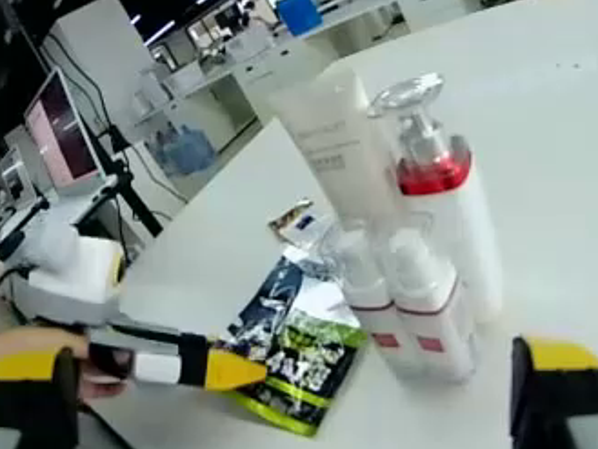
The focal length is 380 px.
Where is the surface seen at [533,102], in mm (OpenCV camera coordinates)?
(300, -145, 400)

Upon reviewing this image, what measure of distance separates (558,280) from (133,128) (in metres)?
4.434

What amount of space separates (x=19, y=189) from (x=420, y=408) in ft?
5.710

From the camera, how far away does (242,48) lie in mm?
2983

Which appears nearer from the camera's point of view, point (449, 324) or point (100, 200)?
point (449, 324)

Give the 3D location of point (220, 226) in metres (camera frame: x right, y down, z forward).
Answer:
(-0.121, 0.004, 0.586)

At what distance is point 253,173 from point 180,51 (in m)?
5.377

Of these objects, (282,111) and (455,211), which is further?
(282,111)

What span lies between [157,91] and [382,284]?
13.672 feet

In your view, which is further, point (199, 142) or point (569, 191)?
point (199, 142)

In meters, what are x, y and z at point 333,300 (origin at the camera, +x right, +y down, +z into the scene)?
(0.029, 0.066, 0.322)

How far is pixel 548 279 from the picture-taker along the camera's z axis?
229mm

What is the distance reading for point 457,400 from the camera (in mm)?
203

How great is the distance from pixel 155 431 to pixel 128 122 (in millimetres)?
4333

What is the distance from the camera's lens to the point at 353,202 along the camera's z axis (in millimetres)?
220

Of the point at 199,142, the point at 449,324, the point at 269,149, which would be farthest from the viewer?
the point at 199,142

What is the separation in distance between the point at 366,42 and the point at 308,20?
2.419 feet

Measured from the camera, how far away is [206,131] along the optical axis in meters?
3.720

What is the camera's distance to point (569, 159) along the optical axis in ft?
0.975

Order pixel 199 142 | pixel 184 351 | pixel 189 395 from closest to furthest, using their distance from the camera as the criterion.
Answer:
pixel 184 351
pixel 189 395
pixel 199 142

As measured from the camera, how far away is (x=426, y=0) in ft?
6.301

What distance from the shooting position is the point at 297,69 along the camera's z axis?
8.764 feet

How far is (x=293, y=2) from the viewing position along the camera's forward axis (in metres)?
2.636
